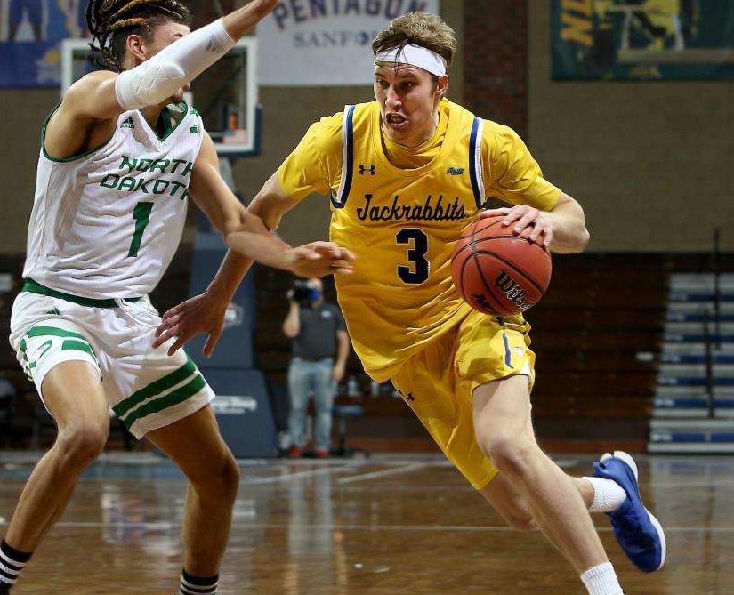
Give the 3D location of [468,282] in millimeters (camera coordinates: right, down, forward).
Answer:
(293, -44, 4582)

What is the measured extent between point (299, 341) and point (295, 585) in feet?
32.1

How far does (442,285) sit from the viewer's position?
16.4 feet

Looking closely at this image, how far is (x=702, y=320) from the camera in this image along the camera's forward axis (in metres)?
21.7

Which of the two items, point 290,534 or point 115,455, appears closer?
point 290,534

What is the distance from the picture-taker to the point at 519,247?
453 centimetres

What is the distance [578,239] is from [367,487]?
789 centimetres

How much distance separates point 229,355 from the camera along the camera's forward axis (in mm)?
15493

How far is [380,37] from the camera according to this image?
16.0ft

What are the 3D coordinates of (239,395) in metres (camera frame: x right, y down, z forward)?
(-1.26, 0.97, 15.57)

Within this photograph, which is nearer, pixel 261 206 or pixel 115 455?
pixel 261 206

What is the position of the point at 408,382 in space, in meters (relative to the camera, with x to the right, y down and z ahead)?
(0.13, 0.27, 5.05)

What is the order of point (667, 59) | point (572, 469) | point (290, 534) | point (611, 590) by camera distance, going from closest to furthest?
point (611, 590), point (290, 534), point (572, 469), point (667, 59)

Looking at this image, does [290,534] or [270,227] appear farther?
[290,534]

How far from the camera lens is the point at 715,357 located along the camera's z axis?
21092mm

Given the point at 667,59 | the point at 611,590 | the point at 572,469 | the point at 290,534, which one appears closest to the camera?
the point at 611,590

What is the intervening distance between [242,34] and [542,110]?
1884 cm

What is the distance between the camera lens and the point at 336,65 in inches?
896

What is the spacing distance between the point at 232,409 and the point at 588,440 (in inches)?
241

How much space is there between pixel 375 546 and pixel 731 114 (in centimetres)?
1623

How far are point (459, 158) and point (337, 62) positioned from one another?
59.4 ft

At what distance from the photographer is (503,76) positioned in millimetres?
22992

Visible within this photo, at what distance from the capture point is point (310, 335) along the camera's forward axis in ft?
52.9
